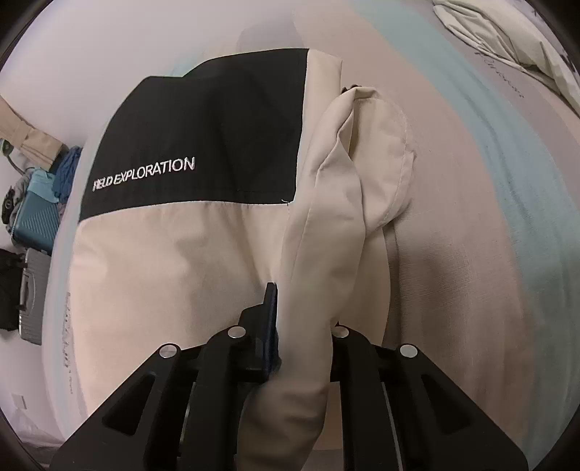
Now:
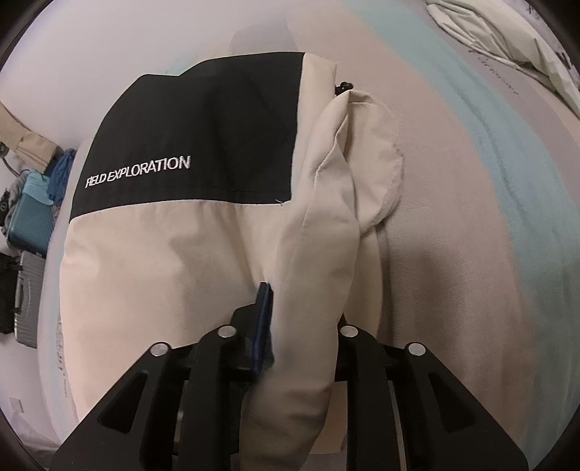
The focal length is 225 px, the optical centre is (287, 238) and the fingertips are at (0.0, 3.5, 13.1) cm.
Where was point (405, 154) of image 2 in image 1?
[415, 150]
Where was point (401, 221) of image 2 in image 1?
[409, 222]
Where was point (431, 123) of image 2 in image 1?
[436, 126]
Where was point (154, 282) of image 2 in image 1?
[160, 283]
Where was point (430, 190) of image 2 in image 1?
[435, 192]
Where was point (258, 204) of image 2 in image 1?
[264, 204]
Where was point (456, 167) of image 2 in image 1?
[459, 170]
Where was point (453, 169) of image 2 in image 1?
[456, 172]
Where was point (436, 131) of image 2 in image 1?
[440, 134]
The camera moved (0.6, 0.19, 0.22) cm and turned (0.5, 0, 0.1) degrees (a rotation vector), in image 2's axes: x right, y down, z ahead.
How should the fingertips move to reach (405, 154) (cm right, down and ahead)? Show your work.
Match in image 1: (415, 150)
Lens distortion: too large to triangulate
Estimated depth ≈ 15.9 cm
Right of the camera ≈ 9.9 cm
Down from the camera ≈ -7.1 cm
From the fingertips = (right, down, depth) - fingertips = (9.9, -7.1, 15.9) - (0.0, 3.5, 13.1) = (9.9, -10.6, 2.8) cm
Would the fingertips close on that exact spot? no
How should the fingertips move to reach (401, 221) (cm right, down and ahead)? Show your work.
Match in image 1: (409, 222)
Lens distortion: too large to triangulate
Estimated depth ≈ 14.2 cm
Right of the camera ≈ 8.0 cm
Down from the camera ≈ -1.2 cm
From the fingertips = (right, down, depth) - fingertips = (8.0, -1.2, 14.2) - (0.0, 3.5, 13.1) = (8.0, -4.7, 1.1) cm
Would the fingertips close on that exact spot? no
